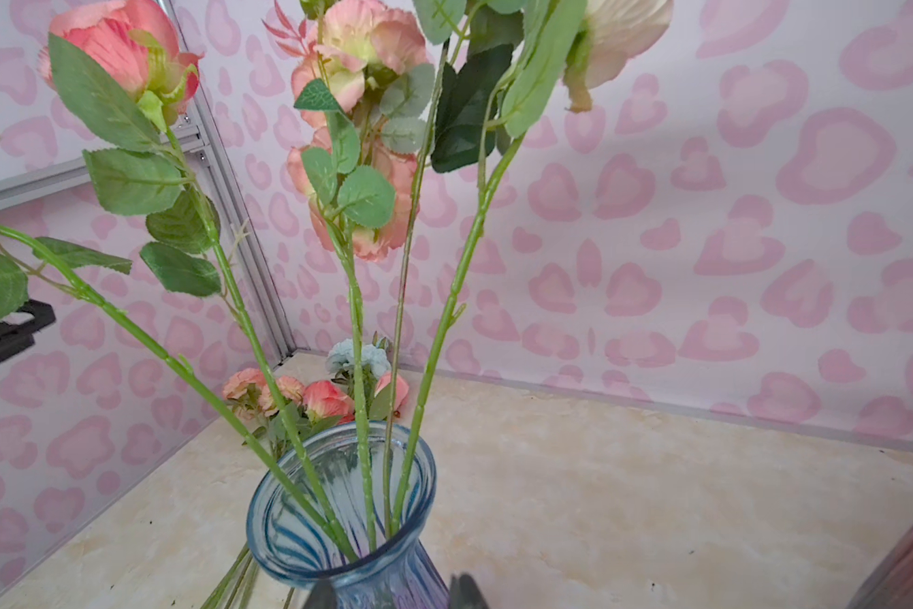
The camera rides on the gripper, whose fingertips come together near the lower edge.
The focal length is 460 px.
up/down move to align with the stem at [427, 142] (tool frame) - up by 2.6 inches
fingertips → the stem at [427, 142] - 8.6 inches
